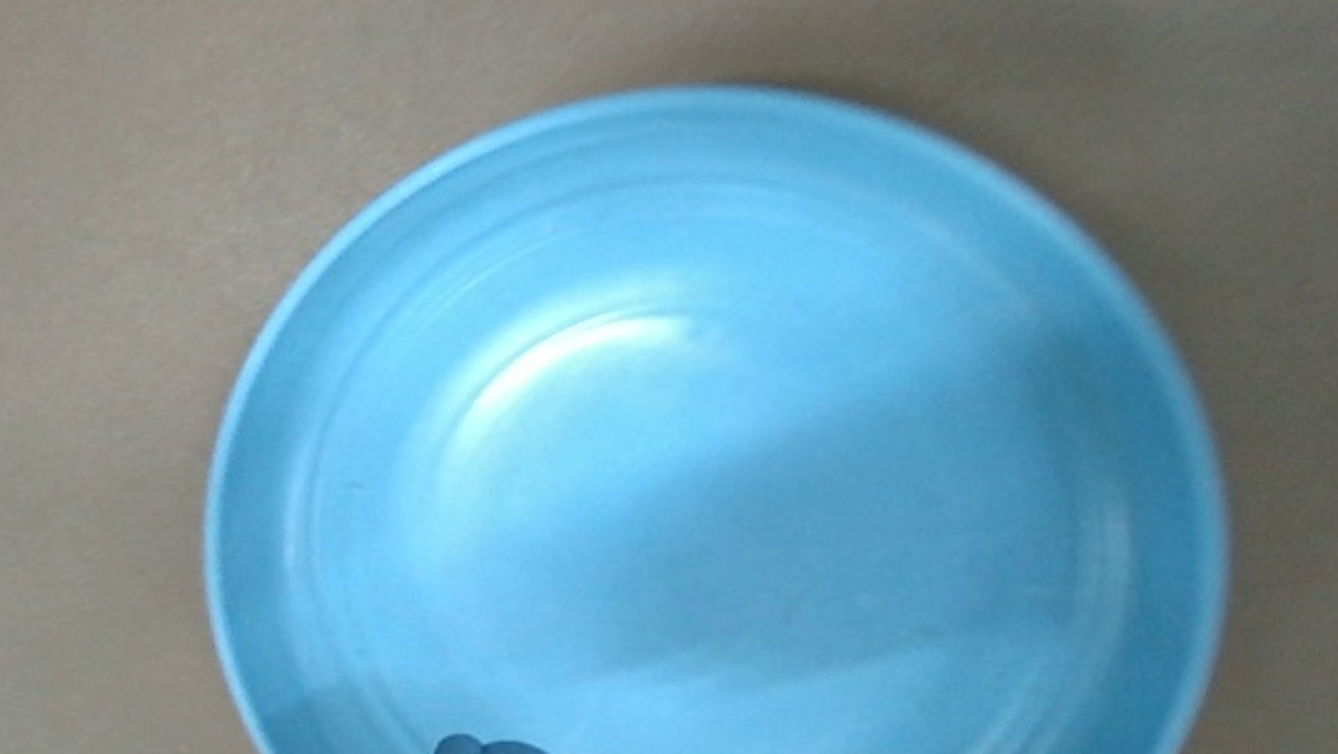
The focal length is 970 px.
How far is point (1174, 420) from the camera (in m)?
0.169
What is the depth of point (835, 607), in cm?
21.2
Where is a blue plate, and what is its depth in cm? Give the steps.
Position in the image: (715, 430)
Endpoints: (232, 404), (1224, 584)
Size in pixels = √((1224 - 232)² + (584 - 404)²) = 1008 px
Real size ≈ 19.0 cm
Distance = focal length × real size / size in pixels = 970 × 19.0 / 1008 = 18.3 cm
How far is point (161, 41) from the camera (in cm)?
19.4
